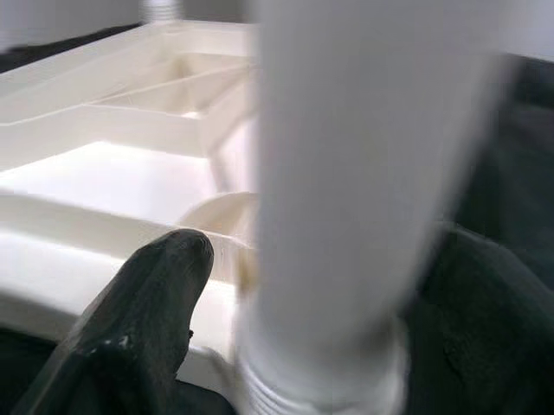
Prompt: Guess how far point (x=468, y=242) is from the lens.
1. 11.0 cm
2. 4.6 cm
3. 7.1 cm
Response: 3. 7.1 cm

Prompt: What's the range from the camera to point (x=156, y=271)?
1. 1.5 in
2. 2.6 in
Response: 2. 2.6 in

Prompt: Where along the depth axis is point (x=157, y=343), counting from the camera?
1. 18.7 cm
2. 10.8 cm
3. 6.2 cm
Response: 3. 6.2 cm

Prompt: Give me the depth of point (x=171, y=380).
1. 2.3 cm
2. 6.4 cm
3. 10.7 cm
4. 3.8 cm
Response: 2. 6.4 cm

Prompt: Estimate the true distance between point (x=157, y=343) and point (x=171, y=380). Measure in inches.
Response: 0.3 in

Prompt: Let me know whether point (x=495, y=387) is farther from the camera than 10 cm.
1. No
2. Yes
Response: 1. No

